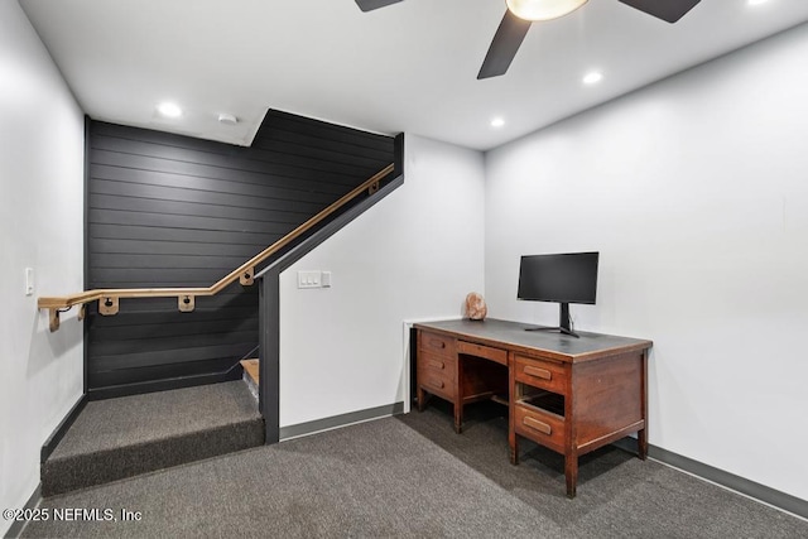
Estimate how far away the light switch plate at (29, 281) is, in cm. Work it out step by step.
Edges: (29, 267), (29, 296)
Actual span: about 14.7 cm
Apparent span = 296 - 267 = 29 px
Focal length: about 380 px
Depth = focal length * actual span / apparent span = 380 * 14.7 / 29 = 192.6 cm
